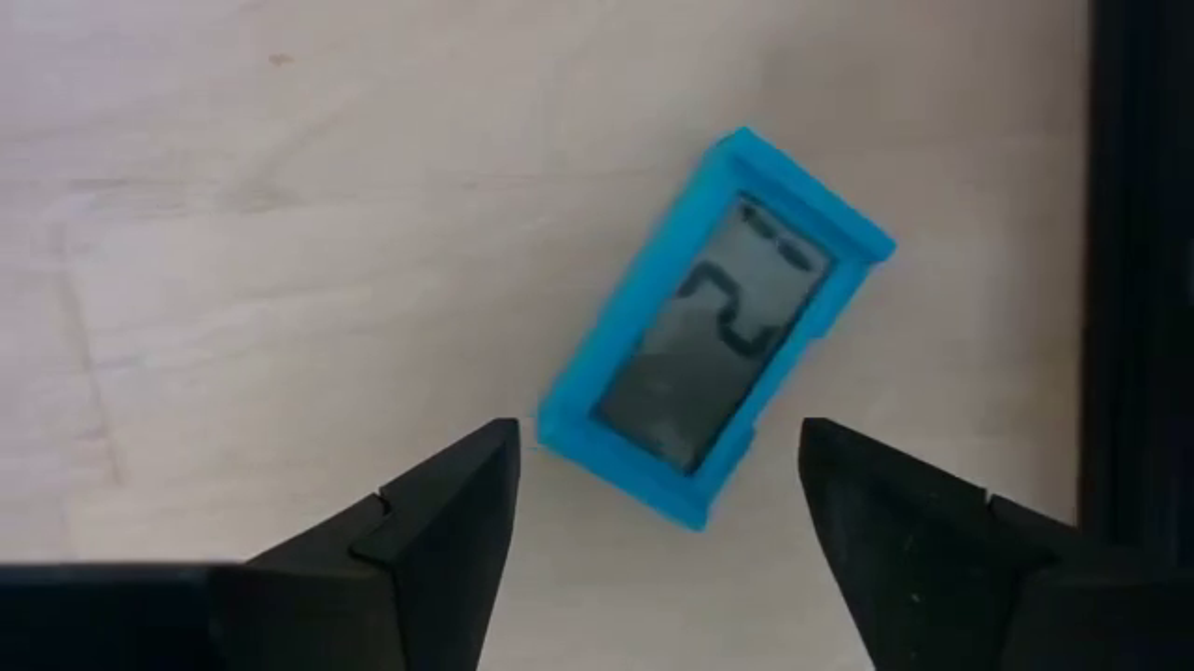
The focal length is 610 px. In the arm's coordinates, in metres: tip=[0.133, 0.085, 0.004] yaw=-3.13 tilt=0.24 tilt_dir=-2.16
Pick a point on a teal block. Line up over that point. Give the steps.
Teal block: pixel (715, 321)
Where the gripper would land: (655, 434)
Error right in the image ≈ 0.010 m
Error up in the image ≈ 0.021 m
Image right, in the arm's axes = (cos(yaw), sin(yaw)) = (cos(-3.13), sin(-3.13)) = (-1.000, -0.012)
Image up, in the arm's axes = (-sin(yaw), cos(yaw)) = (0.012, -1.000)
Move = error right × image right + error up × image up = 0.010 × (-1.000, -0.012) + 0.021 × (0.012, -1.000) = (-0.010, -0.021) m
New position = tip + move = (0.133, 0.085) + (-0.010, -0.021) = (0.123, 0.064) m
Length of the move = √((-0.010)² + (-0.021)²) = 0.023 m
Lined up before the move (within 0.02 m)? 0.023 ≥ 0.02, so no
